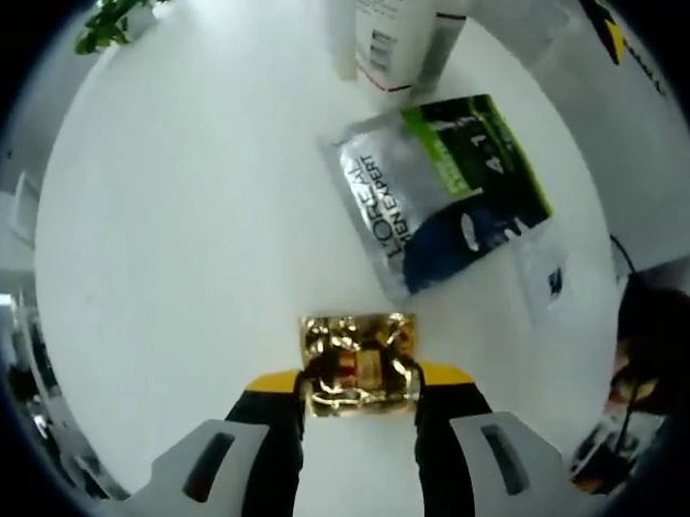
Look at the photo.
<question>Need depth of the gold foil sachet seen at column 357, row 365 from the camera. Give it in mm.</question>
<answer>It's 111 millimeters away.</answer>
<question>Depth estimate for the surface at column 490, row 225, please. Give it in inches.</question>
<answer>Estimated at 5.2 inches.</answer>
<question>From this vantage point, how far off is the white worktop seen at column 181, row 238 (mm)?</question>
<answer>I'd say 144 millimeters.</answer>
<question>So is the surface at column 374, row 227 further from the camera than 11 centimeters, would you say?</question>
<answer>yep</answer>
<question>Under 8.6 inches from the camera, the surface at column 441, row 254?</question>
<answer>yep</answer>
